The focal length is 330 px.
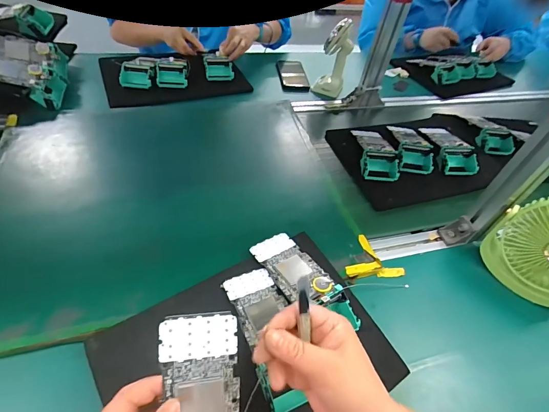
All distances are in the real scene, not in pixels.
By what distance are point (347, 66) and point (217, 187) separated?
936 millimetres

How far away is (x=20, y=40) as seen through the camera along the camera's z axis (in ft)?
2.33

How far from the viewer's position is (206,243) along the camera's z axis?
73.8cm

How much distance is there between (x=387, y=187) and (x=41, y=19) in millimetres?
902

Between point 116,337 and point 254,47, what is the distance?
97.6 centimetres

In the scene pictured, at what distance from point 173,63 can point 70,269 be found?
0.53m

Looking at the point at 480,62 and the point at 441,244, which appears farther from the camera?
the point at 480,62

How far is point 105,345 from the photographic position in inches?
15.41

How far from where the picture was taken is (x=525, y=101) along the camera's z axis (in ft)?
2.89

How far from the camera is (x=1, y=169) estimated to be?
56.3 centimetres

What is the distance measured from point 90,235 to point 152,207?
0.13 meters

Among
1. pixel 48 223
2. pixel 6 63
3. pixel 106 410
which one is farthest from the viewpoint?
pixel 6 63

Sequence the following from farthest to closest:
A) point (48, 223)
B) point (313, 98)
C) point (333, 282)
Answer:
point (313, 98) > point (48, 223) > point (333, 282)

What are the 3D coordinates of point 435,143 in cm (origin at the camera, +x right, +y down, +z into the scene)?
(36.0, -13.9, 73.0)

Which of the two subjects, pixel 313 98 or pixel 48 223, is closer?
pixel 48 223

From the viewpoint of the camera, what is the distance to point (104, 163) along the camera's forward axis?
680 mm

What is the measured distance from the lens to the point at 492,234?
537 mm

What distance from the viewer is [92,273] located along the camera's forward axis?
2.100 feet

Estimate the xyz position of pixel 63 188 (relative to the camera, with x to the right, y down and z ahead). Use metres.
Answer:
(-0.403, -0.034, 0.624)

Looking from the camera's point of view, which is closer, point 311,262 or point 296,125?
point 311,262

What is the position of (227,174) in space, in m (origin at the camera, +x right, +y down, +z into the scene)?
(-0.110, -0.074, 0.768)

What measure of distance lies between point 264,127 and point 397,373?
1.887 feet

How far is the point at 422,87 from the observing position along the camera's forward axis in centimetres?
101.9
